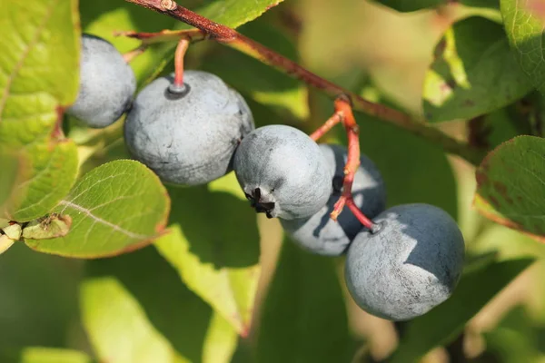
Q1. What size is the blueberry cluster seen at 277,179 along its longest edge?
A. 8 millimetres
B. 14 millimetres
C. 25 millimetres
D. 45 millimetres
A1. D

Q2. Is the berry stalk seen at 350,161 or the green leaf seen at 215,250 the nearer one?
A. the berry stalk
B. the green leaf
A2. A

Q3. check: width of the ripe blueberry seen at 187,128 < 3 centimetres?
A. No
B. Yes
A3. B

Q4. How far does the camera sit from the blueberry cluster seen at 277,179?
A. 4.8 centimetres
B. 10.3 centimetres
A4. B

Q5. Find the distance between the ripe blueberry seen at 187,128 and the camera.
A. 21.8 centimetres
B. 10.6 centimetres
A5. B

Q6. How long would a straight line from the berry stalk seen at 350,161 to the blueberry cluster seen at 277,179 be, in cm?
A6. 0.9 centimetres

